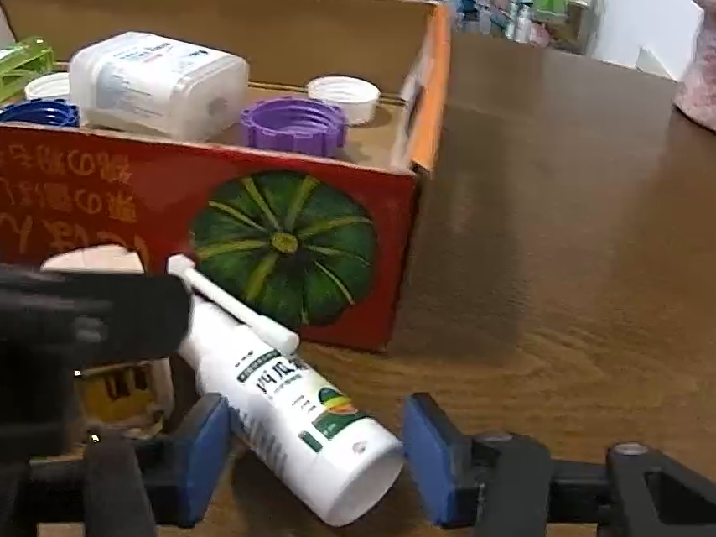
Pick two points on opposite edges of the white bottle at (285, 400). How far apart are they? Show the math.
Real span ≈ 2.3 cm
Endpoints: (249, 445), (312, 368)
Span in the image = √((312 - 249)² + (445 - 368)²) = 99 px
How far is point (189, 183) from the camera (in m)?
0.18
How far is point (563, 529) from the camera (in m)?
0.15
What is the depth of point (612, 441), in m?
0.18
